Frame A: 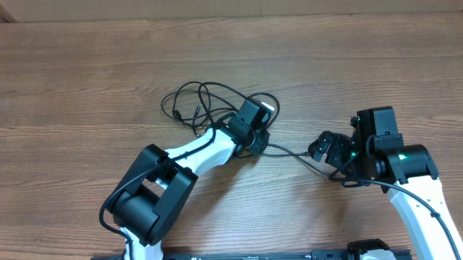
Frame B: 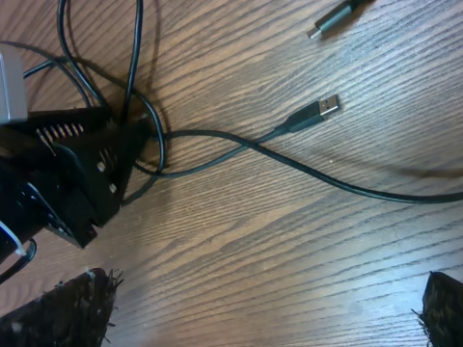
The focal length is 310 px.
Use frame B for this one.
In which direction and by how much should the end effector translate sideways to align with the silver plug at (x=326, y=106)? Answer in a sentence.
To be in line with the silver plug at (x=326, y=106), the fingertips should slide 4 cm to the right.
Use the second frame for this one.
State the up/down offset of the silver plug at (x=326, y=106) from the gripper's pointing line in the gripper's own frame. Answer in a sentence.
In the gripper's frame, the silver plug at (x=326, y=106) sits relative to its pointing line, up or down, at 2 cm up.
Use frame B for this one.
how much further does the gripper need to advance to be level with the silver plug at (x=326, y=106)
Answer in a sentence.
The approach-axis offset between the TCP and the silver plug at (x=326, y=106) is 14 cm.
